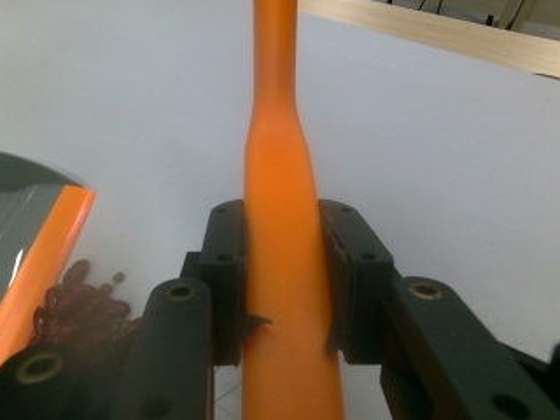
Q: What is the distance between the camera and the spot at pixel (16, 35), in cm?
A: Approx. 33 cm.
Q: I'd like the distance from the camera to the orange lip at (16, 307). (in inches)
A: Approx. 6 in.
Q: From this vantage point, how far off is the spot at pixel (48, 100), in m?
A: Approx. 0.27 m.
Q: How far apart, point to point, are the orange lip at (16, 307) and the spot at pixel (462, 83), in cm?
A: Approx. 30 cm.
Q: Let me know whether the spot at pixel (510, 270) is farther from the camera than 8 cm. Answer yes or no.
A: Yes.
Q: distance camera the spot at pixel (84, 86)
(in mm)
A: Approx. 277 mm.
